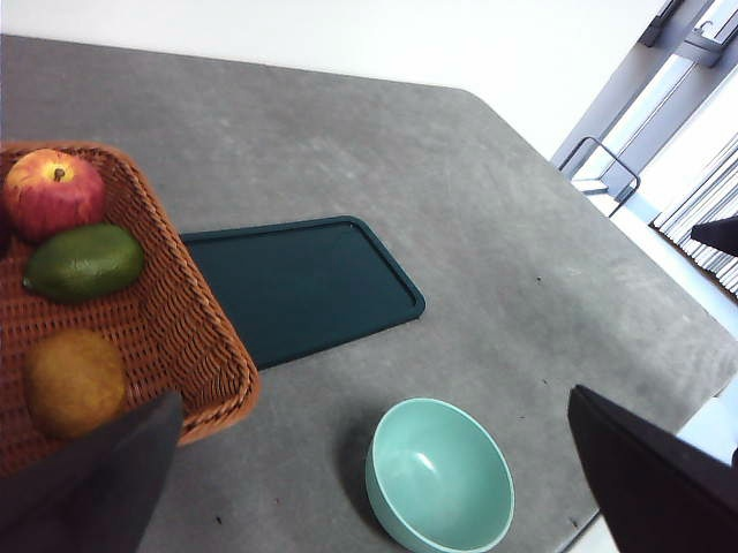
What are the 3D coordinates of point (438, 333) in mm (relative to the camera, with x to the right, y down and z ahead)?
(68, 63, 586)

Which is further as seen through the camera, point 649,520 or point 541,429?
point 541,429

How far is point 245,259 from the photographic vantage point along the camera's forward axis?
0.530m

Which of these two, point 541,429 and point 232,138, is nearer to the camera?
point 541,429

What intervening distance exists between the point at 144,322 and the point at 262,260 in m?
0.144

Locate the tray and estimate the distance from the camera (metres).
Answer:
[306, 283], 0.544 metres

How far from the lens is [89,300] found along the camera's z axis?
0.396 m

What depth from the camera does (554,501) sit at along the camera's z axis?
49.3cm

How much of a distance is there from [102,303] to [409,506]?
294 mm

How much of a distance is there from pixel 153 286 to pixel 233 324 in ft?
0.251

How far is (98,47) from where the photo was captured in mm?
683

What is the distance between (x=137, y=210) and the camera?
447 millimetres

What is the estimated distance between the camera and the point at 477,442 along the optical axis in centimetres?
43.9

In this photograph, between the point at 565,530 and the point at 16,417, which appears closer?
the point at 16,417

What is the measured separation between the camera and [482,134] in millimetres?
1057

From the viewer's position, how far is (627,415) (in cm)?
10.5

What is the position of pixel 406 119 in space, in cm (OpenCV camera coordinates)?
(5.2, -28.8, 95.4)

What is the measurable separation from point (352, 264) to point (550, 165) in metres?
0.676
